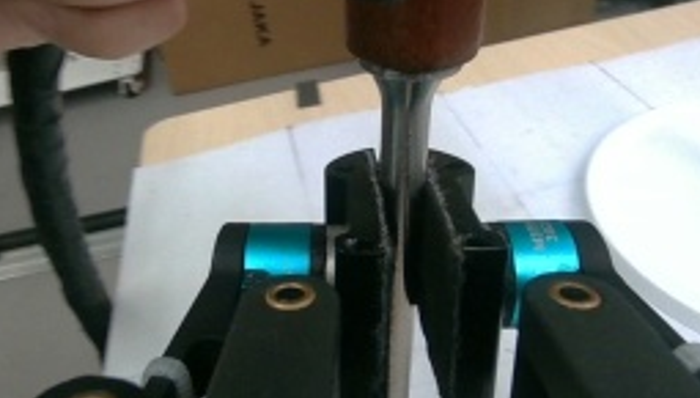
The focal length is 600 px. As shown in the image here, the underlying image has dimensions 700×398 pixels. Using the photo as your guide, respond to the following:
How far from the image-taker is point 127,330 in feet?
1.064

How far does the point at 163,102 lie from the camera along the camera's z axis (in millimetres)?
2009

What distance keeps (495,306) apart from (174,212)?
34.9cm

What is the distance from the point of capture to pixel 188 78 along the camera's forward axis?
1925 mm

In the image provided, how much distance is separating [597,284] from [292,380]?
3.9cm

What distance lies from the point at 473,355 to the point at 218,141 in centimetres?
43.5

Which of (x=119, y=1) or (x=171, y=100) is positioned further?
(x=171, y=100)

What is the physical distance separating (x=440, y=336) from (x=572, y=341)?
0.086ft

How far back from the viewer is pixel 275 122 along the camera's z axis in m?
0.502

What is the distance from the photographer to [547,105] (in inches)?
17.39

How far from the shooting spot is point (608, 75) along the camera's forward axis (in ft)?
1.517

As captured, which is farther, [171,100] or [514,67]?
[171,100]

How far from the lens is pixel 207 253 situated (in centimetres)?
36.4

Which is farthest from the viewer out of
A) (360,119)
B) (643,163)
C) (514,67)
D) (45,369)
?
(45,369)

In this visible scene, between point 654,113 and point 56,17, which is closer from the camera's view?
point 56,17

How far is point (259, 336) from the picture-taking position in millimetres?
62

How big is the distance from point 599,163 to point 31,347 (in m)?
1.209

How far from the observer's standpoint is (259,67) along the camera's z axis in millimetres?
1950

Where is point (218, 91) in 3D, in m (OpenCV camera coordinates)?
(-0.445, -0.361, 1.986)

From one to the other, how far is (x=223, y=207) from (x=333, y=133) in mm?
106

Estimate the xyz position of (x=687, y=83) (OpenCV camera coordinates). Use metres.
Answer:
(0.248, -0.085, 0.441)

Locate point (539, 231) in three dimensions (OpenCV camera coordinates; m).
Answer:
(0.026, 0.005, 0.084)

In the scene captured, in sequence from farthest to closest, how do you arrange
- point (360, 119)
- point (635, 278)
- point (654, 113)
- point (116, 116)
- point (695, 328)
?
point (116, 116)
point (360, 119)
point (654, 113)
point (635, 278)
point (695, 328)
